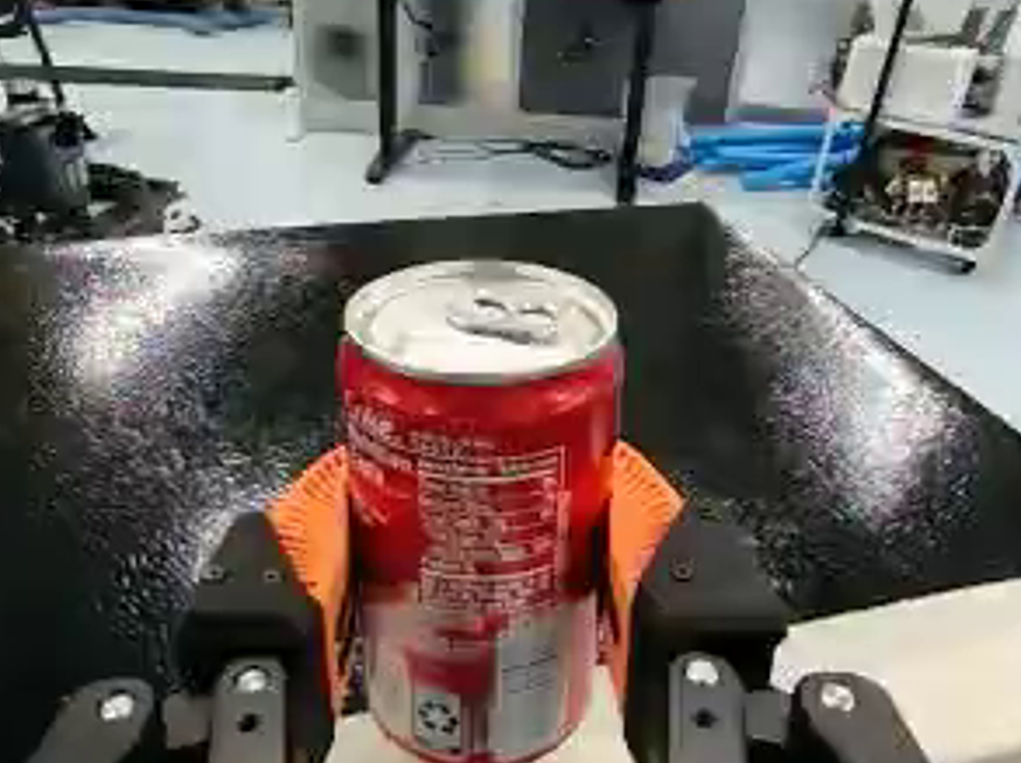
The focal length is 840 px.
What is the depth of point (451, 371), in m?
0.14
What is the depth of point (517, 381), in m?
0.14
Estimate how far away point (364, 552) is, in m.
0.17
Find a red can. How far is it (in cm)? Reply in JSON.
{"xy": [482, 371], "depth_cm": 14.3}
